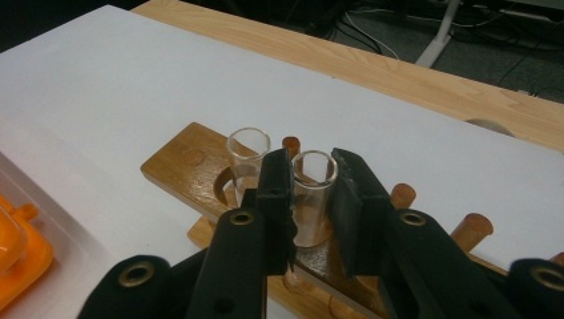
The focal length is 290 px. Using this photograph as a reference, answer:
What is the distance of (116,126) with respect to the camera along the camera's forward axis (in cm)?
27.3

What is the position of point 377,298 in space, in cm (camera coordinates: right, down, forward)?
(2.5, 3.7, 7.6)

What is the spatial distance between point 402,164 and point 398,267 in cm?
17.4

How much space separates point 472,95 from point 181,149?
30.8 centimetres

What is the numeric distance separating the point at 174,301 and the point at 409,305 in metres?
0.05

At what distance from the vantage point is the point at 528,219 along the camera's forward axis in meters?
0.19

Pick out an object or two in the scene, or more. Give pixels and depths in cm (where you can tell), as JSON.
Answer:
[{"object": "wooden rack", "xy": [182, 170], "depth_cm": 12.5}, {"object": "open glass tube", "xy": [313, 200]}]

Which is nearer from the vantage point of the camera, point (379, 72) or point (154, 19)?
point (379, 72)

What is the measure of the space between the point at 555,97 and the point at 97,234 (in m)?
1.63

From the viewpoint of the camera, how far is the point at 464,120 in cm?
28.1

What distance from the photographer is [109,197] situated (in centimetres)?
22.2

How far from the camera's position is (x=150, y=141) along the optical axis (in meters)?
0.26

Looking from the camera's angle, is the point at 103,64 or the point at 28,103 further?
the point at 103,64

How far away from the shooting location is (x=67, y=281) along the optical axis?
18.3 centimetres

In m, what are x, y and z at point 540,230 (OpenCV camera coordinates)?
(0.168, 0.047, 0.187)

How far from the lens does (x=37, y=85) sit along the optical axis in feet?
1.07

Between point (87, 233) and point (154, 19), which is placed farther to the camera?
point (154, 19)

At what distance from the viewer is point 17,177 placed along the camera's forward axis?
24.0 cm
